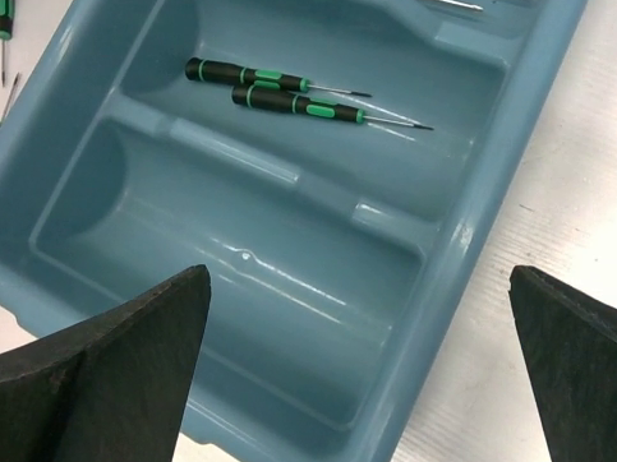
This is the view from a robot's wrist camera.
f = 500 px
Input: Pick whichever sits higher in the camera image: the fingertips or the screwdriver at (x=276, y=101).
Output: the screwdriver at (x=276, y=101)
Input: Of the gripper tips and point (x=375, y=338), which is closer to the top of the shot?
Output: the gripper tips
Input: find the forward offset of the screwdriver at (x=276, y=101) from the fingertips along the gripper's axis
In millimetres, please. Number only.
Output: 208
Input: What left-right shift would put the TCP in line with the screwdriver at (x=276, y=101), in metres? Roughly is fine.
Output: 0.06 to the left
